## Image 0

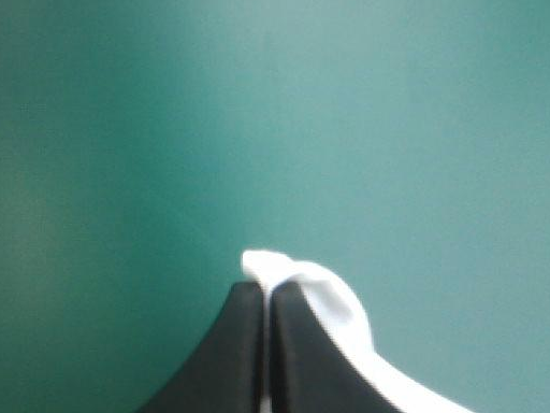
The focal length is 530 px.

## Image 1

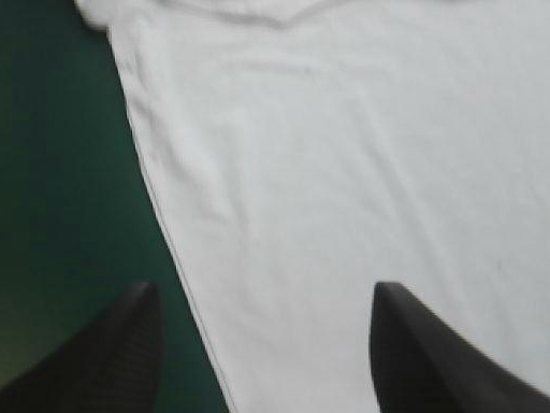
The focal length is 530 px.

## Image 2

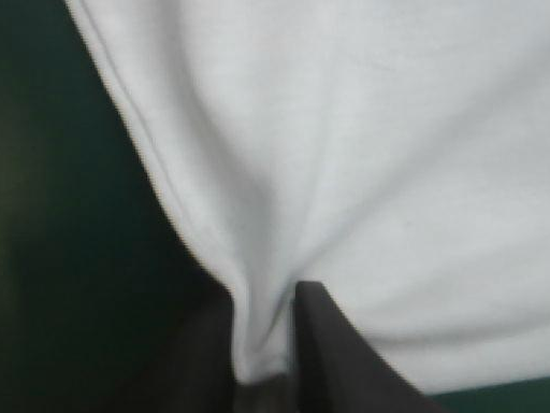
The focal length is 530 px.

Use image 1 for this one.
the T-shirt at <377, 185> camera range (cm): 36.6
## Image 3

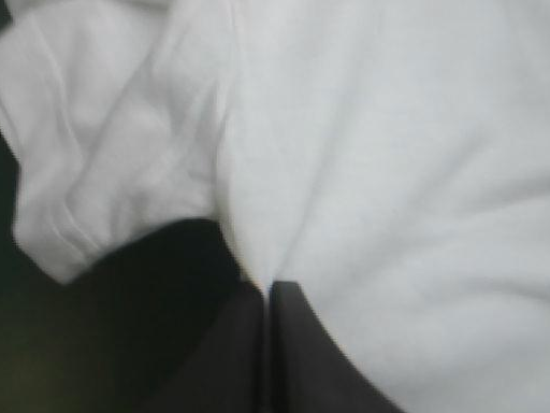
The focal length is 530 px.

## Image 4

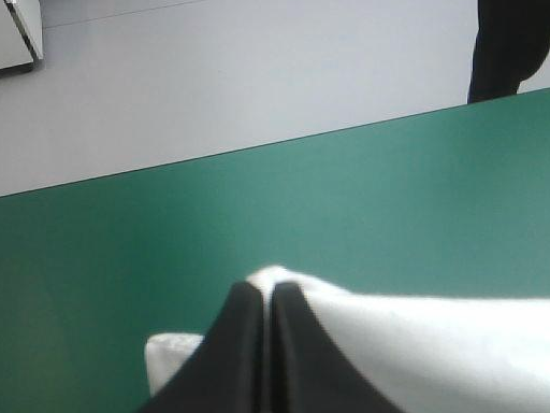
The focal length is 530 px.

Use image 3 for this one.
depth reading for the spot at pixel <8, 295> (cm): 20.4
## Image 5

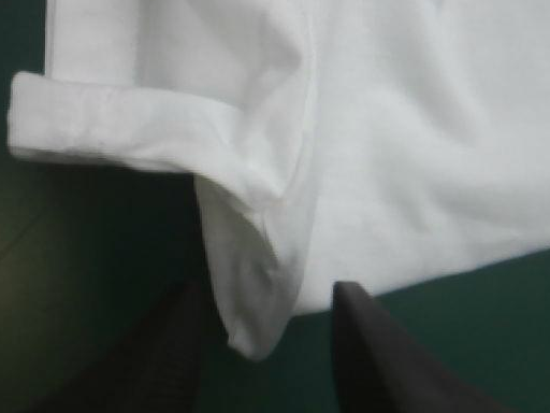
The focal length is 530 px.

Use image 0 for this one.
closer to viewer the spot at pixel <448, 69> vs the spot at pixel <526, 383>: spot at pixel <526, 383>
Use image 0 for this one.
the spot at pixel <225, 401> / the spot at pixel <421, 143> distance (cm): 15.6
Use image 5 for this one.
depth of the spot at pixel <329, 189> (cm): 16.8
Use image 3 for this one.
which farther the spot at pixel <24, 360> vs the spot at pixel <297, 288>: spot at pixel <24, 360>
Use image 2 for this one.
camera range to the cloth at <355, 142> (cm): 13.4
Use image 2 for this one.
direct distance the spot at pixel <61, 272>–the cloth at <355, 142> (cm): 7.6
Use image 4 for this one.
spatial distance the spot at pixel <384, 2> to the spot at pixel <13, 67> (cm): 138.5
